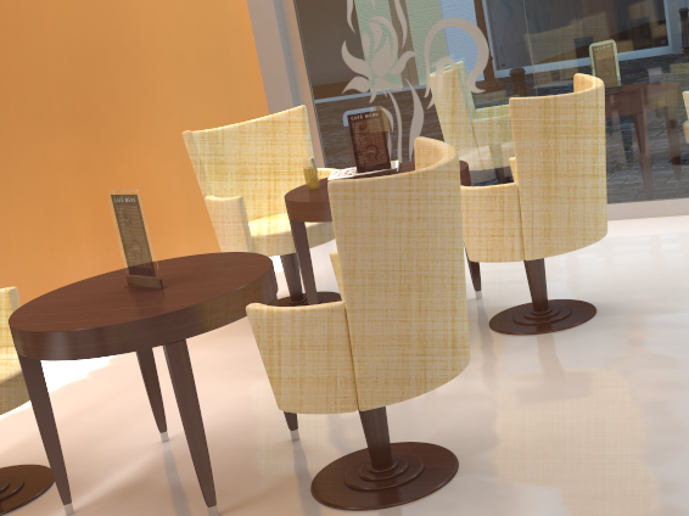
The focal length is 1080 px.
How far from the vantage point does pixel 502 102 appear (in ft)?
21.4

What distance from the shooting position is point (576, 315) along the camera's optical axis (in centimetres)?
466

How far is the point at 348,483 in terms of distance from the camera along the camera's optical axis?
3.39m

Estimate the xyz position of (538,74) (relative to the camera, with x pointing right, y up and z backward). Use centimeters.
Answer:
(115, 108, -635)

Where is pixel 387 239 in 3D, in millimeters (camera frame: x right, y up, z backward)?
(117, 51, -2911)

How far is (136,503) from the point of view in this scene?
11.8 feet

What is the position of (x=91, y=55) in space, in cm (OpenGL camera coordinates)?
(-134, 108, -581)

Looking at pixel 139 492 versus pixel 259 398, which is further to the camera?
pixel 259 398

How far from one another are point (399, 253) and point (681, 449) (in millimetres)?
1079

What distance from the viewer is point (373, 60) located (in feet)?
22.5

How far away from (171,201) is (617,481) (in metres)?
3.81

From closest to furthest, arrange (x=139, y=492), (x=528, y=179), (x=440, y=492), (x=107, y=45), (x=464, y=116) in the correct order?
(x=440, y=492) → (x=139, y=492) → (x=528, y=179) → (x=107, y=45) → (x=464, y=116)

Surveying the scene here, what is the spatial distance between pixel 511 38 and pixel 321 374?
12.7 feet

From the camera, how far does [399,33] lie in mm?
6711

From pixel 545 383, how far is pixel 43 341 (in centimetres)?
179

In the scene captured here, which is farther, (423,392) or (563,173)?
(563,173)

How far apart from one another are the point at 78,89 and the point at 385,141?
1764mm

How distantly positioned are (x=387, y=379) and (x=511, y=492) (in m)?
0.53

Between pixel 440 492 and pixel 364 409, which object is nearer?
pixel 364 409

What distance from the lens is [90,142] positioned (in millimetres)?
5769

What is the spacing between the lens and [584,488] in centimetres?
308

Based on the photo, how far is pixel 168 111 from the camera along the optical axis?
20.8 ft

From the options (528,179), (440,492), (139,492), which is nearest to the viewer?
(440,492)
